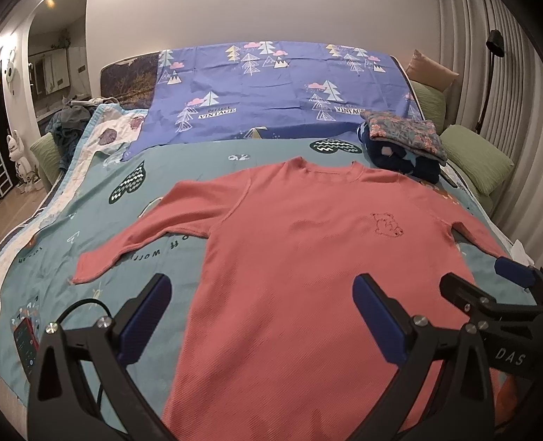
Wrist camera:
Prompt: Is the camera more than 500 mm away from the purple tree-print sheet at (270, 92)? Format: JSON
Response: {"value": true}

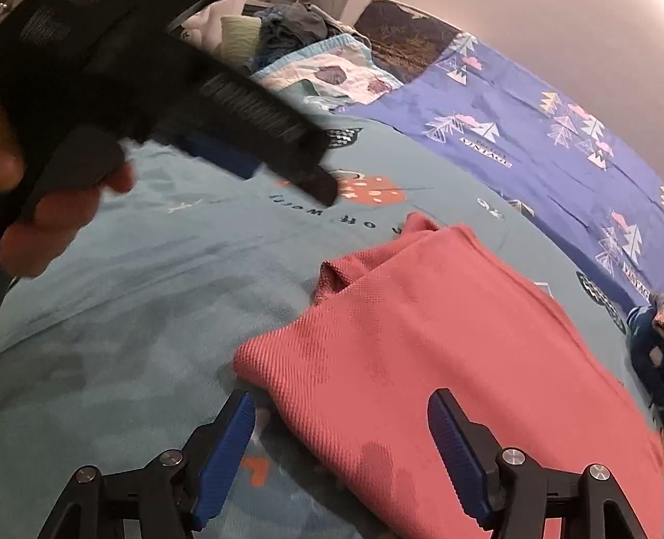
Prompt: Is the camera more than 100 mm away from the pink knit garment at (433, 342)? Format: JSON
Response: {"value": true}

